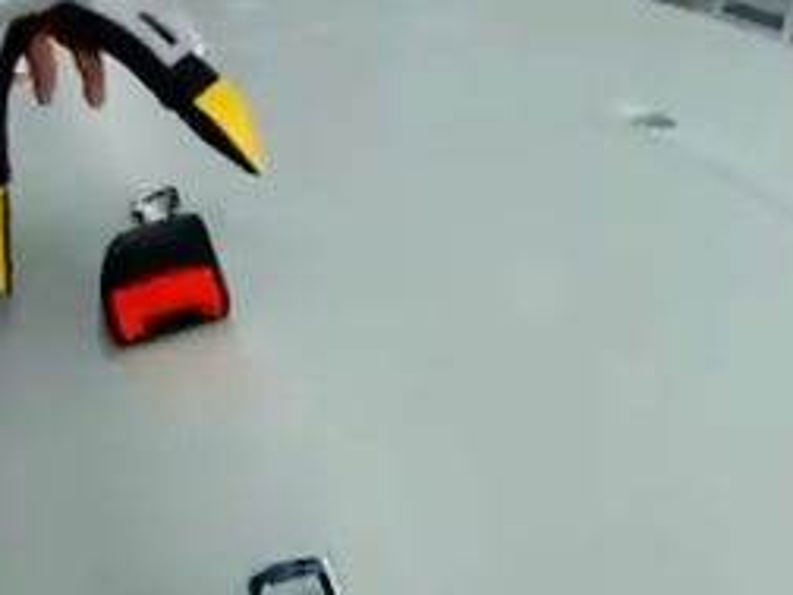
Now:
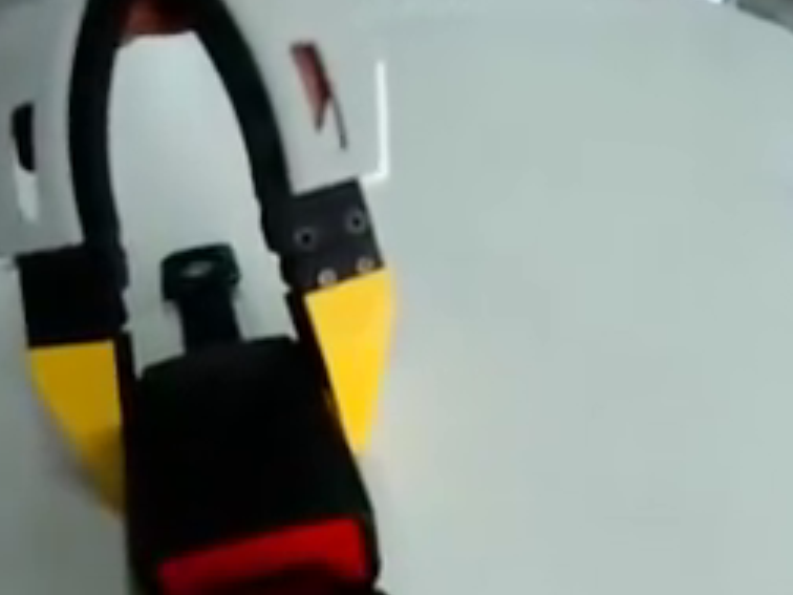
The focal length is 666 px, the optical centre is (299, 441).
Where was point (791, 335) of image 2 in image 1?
[544, 178]
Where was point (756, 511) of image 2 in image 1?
[491, 256]
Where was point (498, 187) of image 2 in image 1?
[342, 135]
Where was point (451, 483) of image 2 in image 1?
[291, 267]
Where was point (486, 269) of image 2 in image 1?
[324, 176]
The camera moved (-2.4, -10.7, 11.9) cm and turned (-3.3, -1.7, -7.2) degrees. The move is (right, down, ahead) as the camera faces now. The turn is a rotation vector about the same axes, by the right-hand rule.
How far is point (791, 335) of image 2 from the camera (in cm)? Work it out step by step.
Match in image 1: (544, 178)
Lens distortion: too large to triangulate
Estimated depth ≈ 20.4 cm
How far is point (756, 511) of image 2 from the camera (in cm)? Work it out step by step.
Match in image 1: (491, 256)
Lens distortion: too large to triangulate
Estimated depth ≈ 15.6 cm
